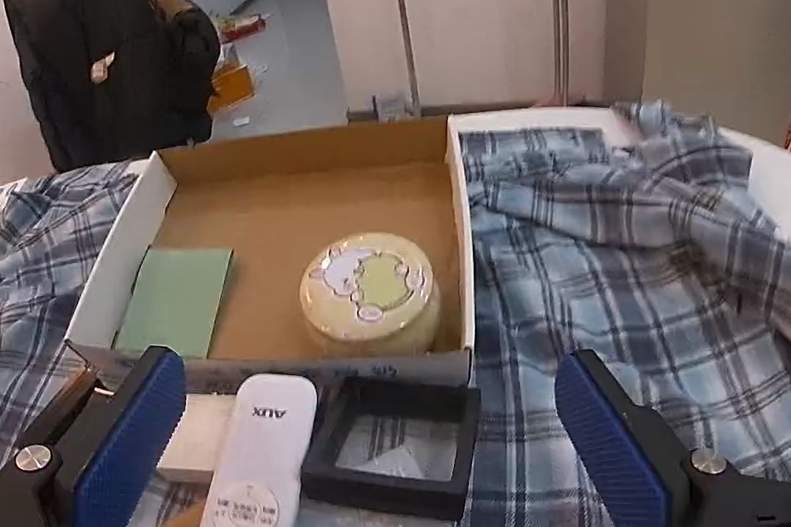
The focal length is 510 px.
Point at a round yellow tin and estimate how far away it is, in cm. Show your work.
Location: (369, 295)
Opposite edges: (299, 293), (440, 293)
Apparent span = 440 - 299 = 141 px
Real span: about 7.2 cm
Depth = focal length * real span / apparent span = 510 * 7.2 / 141 = 26.0 cm
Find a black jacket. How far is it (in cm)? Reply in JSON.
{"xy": [112, 58], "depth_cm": 132.0}
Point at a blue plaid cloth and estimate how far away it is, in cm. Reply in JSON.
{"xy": [643, 290], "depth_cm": 27.7}
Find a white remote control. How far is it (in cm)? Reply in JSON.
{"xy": [245, 514], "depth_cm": 18.1}
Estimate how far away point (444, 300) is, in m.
0.293
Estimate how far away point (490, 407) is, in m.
0.244
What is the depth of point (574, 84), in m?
1.652
